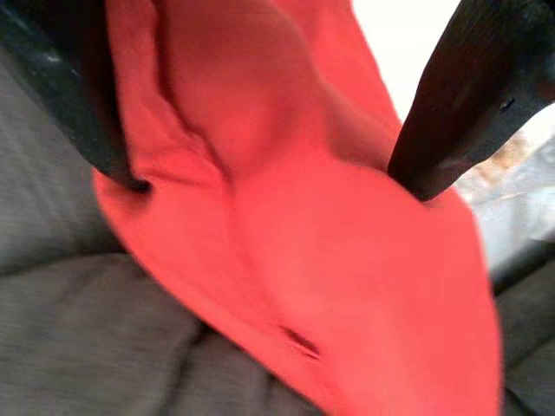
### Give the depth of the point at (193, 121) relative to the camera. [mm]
73 millimetres

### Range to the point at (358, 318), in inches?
3.2 inches

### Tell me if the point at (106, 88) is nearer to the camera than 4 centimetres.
no

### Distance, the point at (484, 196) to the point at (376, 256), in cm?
78.4 centimetres

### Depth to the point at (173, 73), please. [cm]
7.1 centimetres

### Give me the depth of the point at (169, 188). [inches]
2.9 inches

